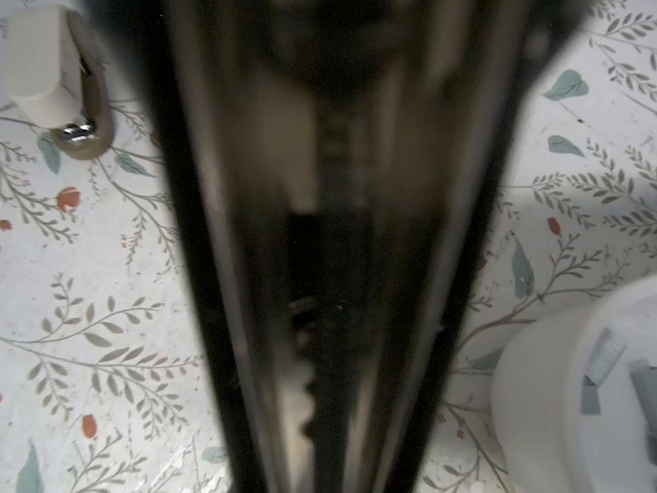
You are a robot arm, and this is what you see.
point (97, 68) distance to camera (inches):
7
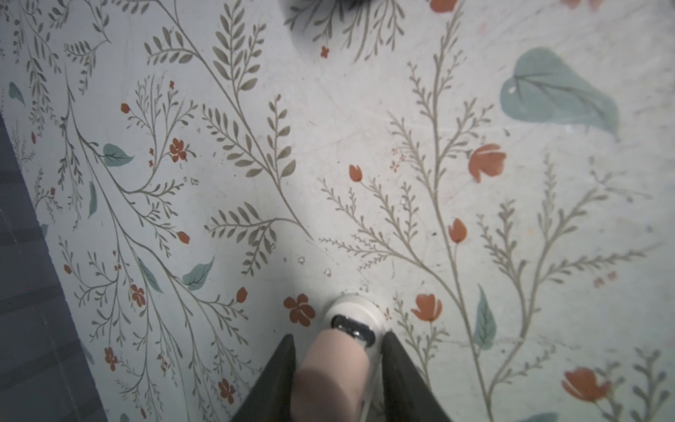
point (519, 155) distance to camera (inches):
3
